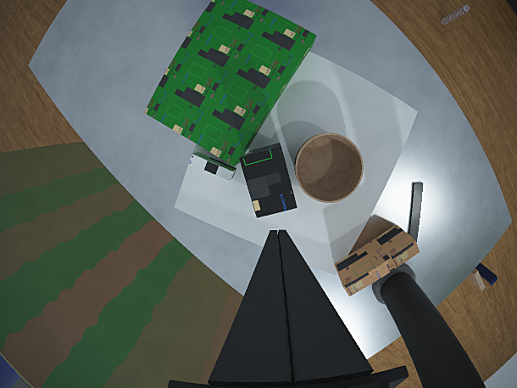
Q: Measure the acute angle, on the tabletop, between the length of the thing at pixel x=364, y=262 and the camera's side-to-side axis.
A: Approximately 34 deg.
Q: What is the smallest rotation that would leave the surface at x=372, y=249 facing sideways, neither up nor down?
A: Approximately 0 deg.
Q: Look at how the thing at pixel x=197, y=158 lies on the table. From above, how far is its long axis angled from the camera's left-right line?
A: Approximately 23 deg.
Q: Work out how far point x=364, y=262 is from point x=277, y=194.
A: Approximately 21.1 centimeters.
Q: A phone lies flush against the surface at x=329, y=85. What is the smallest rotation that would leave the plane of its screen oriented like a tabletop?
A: Approximately 0 deg.
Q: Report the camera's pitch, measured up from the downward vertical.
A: Approximately 14 deg.
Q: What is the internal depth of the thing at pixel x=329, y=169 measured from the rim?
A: Approximately 4.9 centimeters.
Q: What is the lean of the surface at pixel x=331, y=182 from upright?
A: Approximately 89 deg.
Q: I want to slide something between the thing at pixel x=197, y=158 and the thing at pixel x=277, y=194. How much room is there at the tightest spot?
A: Approximately 3.0 centimeters.
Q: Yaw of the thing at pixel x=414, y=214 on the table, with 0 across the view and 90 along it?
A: Approximately 86 deg.
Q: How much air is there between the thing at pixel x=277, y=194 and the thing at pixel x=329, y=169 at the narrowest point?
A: Approximately 0.9 centimeters.
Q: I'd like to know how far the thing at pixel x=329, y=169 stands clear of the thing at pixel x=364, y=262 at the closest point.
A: Approximately 11.6 centimeters.
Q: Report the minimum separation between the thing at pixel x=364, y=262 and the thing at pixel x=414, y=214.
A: Approximately 1.7 centimeters.
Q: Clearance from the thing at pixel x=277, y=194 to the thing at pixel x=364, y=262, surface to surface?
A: Approximately 16.5 centimeters.
